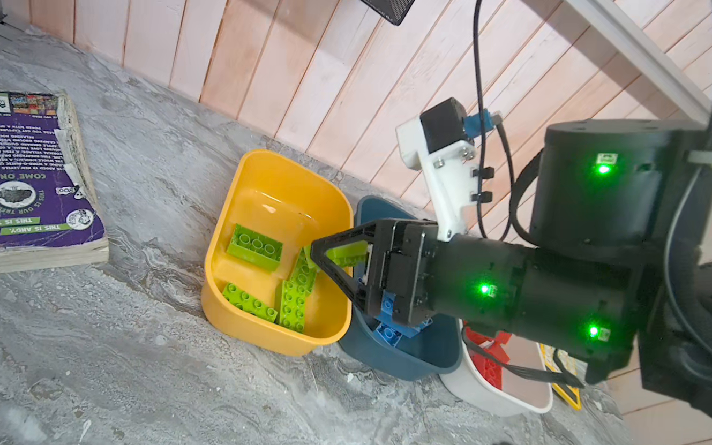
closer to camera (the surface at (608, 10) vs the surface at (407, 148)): The surface at (407, 148).
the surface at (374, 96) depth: 64.3 cm.
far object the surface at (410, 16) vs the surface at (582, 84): The surface at (582, 84).
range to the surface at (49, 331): 26.8 cm.
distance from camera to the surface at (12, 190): 29.6 cm.
